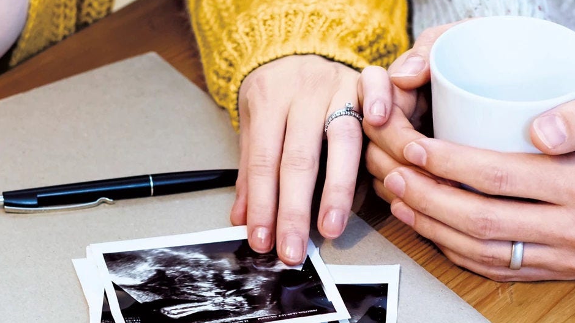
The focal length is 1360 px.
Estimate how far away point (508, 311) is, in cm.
64.5
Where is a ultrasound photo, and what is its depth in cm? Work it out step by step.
Location: (209, 287)
Edges: (111, 285), (337, 292)
Apparent span = sqrt((337 - 111)^2 + (292 - 285)^2) = 226 px
Real span ≈ 10.6 cm
Depth = focal length * real span / apparent span = 1360 * 10.6 / 226 = 63.8 cm
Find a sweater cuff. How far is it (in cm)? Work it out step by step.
Location: (297, 40)
Edges: (201, 59), (401, 30)
Apparent span = sqrt((401 - 201)^2 + (59 - 30)^2) = 202 px
Real span ≈ 11.1 cm
Depth = focal length * real span / apparent span = 1360 * 11.1 / 202 = 74.7 cm
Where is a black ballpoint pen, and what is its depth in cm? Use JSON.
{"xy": [107, 190], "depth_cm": 68.7}
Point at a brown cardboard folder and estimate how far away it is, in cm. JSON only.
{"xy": [40, 278], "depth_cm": 64.5}
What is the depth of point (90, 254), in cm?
65.3
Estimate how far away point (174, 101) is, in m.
0.764
